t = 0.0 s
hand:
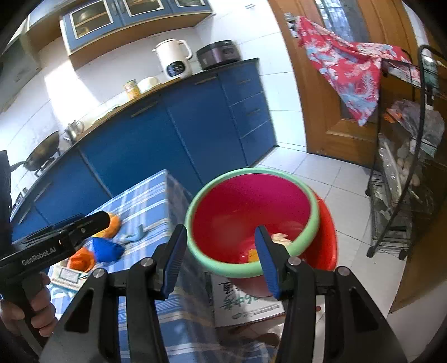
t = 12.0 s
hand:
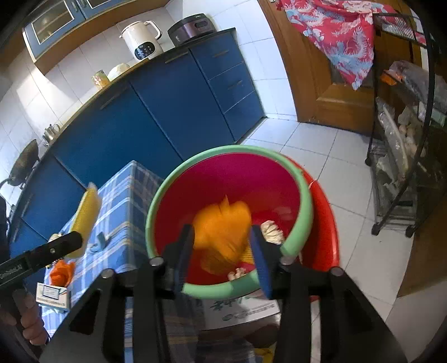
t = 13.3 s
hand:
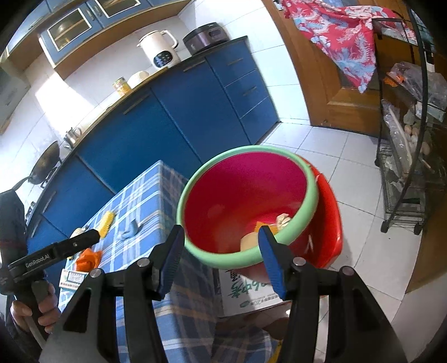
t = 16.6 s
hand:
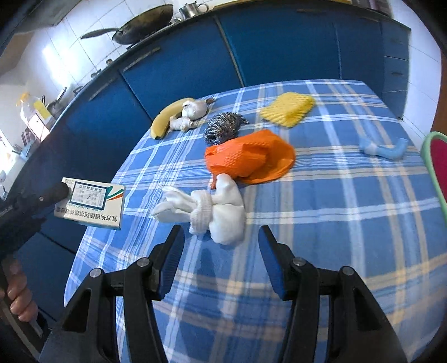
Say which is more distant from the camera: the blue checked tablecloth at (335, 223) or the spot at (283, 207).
The spot at (283, 207).
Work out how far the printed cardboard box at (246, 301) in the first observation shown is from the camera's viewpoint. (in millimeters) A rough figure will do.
371 mm.
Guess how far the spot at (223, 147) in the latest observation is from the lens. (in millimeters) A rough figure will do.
174 mm.
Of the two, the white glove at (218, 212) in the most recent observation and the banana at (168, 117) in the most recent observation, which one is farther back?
The banana.
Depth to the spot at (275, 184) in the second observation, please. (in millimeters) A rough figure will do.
291 mm.
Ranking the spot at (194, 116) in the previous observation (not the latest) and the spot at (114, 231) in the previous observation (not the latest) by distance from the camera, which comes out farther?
The spot at (194, 116) in the previous observation (not the latest).
